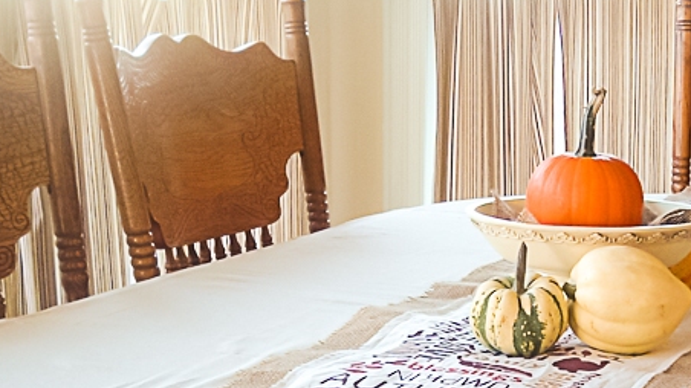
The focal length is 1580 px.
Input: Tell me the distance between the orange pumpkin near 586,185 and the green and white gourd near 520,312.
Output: Roughly 0.23 meters.
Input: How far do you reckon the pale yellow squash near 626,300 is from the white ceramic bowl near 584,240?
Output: About 0.14 meters apart.
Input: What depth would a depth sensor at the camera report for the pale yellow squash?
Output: Around 1.77 meters.
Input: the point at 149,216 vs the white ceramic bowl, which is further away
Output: The point at 149,216, I'd say.
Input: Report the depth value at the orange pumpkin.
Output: Roughly 1.92 meters from the viewpoint.
